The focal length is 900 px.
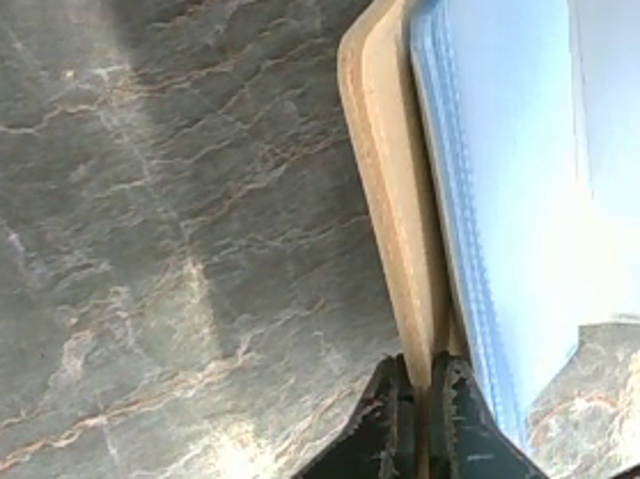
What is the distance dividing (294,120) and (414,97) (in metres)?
0.049

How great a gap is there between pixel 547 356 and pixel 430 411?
49 millimetres

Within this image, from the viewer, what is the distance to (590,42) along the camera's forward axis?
162 millimetres

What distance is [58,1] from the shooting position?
14.3 centimetres

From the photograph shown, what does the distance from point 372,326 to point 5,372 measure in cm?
7.2

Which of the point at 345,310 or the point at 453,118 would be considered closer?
the point at 453,118

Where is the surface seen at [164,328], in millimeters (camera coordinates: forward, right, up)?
(171, -28, -17)

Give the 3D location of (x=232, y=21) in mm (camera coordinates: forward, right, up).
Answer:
(155, -14, 37)

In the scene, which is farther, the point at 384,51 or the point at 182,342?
the point at 182,342

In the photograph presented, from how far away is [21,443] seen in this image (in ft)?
0.549

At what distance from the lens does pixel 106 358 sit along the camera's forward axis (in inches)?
6.62

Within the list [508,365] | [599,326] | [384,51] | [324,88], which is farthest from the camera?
[599,326]

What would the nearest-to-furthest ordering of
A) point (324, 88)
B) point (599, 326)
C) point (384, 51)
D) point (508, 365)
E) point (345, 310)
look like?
point (384, 51), point (508, 365), point (324, 88), point (345, 310), point (599, 326)

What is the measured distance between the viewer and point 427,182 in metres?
0.126

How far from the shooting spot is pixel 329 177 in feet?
0.570

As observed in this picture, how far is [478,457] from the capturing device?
0.099 metres

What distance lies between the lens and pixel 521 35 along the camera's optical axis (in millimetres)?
145

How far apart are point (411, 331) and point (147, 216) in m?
0.059

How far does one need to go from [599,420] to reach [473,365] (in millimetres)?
115

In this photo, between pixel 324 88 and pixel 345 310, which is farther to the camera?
pixel 345 310

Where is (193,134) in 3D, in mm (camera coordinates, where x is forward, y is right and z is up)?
(160, -21, 18)

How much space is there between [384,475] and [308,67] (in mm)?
90

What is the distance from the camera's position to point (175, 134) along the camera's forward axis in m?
0.158
